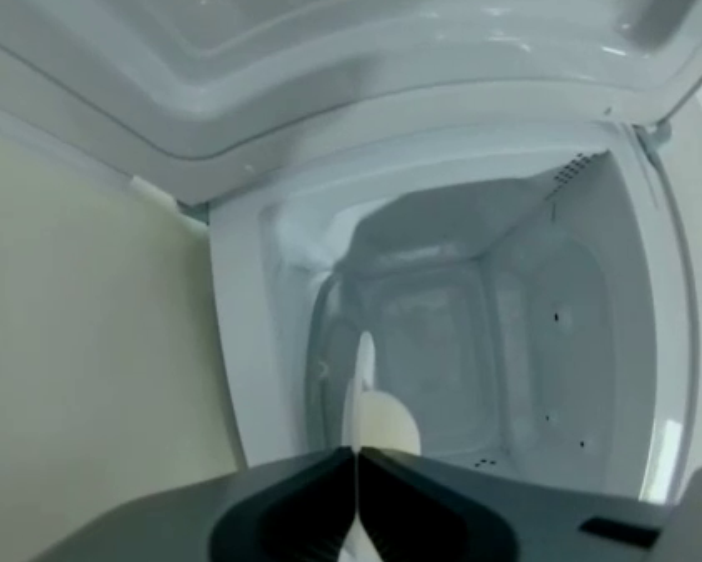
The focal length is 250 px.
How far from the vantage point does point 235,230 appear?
118 mm

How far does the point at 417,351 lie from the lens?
1.038 feet

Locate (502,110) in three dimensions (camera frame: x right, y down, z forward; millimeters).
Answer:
(57, -68, 82)

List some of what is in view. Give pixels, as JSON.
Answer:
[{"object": "food", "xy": [392, 427]}, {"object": "plate", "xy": [364, 374]}]

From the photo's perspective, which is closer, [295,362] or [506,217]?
[295,362]

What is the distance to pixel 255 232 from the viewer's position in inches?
4.60

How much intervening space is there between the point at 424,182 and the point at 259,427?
147mm

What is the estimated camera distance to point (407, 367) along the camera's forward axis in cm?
31.5

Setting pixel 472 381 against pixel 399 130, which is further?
pixel 472 381

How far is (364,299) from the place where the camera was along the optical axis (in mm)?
336

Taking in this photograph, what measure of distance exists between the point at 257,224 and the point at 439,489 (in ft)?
0.420

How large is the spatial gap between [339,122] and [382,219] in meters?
0.123

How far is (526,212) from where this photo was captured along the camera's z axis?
0.554 feet

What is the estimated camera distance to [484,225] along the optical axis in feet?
0.717

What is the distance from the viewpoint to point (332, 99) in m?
0.080

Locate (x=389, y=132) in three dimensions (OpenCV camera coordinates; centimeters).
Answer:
(1.5, -5.9, 9.5)

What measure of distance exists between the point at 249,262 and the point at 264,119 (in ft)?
0.203
